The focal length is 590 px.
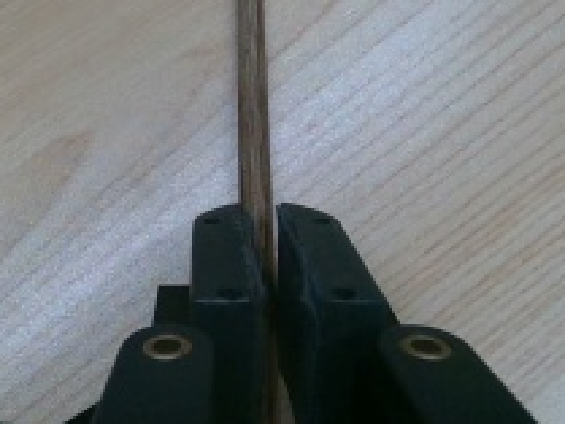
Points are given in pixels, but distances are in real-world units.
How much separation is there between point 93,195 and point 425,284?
6.8 centimetres

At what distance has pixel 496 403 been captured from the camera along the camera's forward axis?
0.064 m

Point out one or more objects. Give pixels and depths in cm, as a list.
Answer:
- chopstick [250, 60]: 12.9 cm

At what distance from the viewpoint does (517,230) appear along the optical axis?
11.8 cm

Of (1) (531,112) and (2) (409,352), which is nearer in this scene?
(2) (409,352)

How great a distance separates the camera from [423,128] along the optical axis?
0.410 feet

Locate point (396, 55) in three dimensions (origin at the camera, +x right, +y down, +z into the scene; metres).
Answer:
(0.024, -0.034, 0.131)

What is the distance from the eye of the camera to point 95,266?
11.3 centimetres

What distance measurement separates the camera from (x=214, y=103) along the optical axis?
0.413ft

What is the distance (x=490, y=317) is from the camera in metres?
0.113

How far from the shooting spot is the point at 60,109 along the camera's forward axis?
12.4 cm

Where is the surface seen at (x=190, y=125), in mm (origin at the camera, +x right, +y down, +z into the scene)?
(-20, -18, 124)

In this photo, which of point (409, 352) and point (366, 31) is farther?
point (366, 31)

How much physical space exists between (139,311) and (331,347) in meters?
0.047

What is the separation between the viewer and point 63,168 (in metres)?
0.120

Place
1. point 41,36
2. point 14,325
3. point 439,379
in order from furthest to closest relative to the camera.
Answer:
1. point 41,36
2. point 14,325
3. point 439,379

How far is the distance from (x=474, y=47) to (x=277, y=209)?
0.192ft

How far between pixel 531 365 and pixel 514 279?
0.016 m
